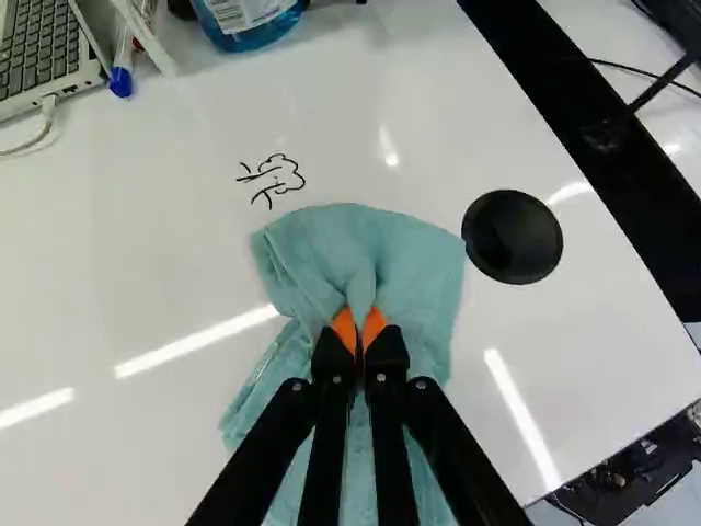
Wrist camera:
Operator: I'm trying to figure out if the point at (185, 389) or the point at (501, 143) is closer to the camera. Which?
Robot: That would be the point at (185, 389).
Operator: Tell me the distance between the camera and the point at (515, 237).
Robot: 9.2 in, roughly.
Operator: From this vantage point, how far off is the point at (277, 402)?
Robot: I'd say 4.5 in.
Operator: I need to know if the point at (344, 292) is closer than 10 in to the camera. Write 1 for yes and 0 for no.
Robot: 1
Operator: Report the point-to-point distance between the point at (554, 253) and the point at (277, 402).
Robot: Somewhere around 9.8 in.
